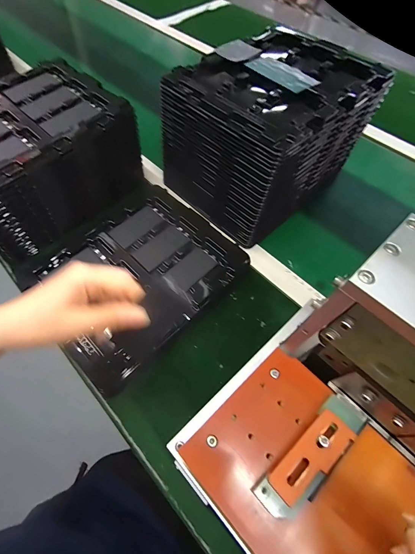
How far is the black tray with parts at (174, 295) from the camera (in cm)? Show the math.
Opposite edges: (64, 352), (205, 220)
Physical size ≈ 28.5 cm
Size in pixels = √((205 - 64)² + (352 - 220)²) = 193 px
Focal length ≈ 290 px
Depth = focal length · physical size / size in pixels = 290 · 28.5 / 193 = 42.8 cm
